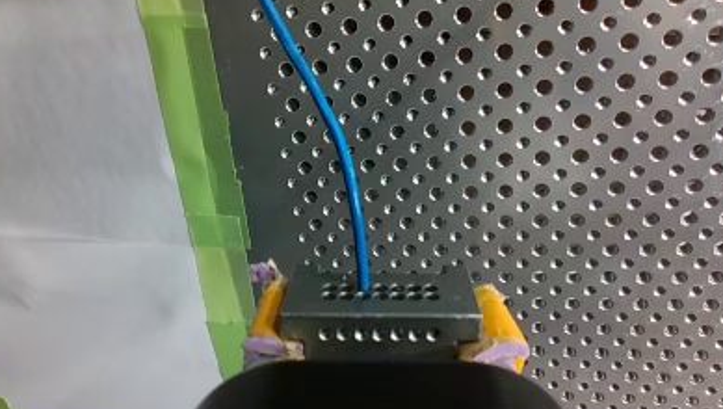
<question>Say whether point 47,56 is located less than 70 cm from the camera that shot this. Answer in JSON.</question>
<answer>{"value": true}</answer>
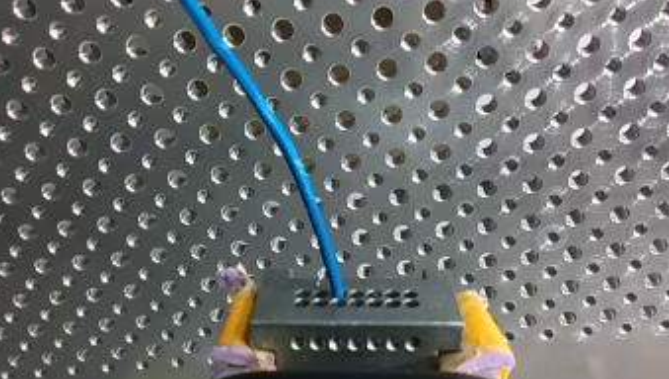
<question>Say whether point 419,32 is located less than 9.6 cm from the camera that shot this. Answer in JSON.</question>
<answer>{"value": false}</answer>
